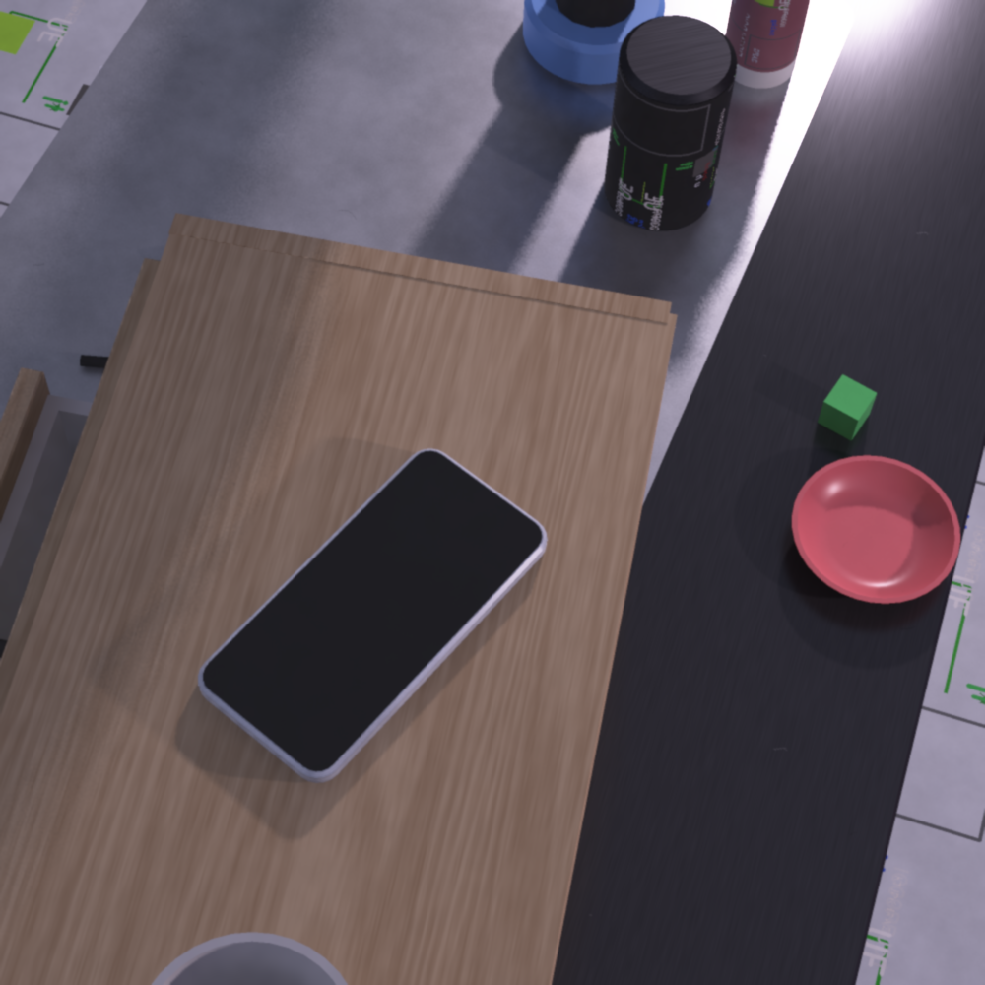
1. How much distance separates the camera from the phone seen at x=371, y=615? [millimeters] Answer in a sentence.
The camera sees the phone seen at x=371, y=615 at a depth of 814mm.
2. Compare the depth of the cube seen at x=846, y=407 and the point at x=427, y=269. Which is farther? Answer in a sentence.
Ranking the cube seen at x=846, y=407 and the point at x=427, y=269 by depth, the farther comes out as the cube seen at x=846, y=407.
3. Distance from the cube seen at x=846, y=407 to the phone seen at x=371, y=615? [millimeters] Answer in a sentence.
The 3D distance between the phone seen at x=371, y=615 and the cube seen at x=846, y=407 comes to 422mm.
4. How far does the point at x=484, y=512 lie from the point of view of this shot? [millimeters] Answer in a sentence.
The distance from the camera to the point at x=484, y=512 is 839mm.
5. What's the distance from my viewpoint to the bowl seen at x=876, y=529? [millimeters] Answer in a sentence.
The bowl seen at x=876, y=529 lies at roughly 1125mm from the camera.
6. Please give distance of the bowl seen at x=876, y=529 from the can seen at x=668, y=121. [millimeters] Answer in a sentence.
The direct distance between the bowl seen at x=876, y=529 and the can seen at x=668, y=121 works out to 254mm.
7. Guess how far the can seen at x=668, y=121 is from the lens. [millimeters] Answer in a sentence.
Seen from the camera, the can seen at x=668, y=121 lies at a depth of 1137mm.
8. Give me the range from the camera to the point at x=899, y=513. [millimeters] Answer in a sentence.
The range from the camera to the point at x=899, y=513 is 1131mm.
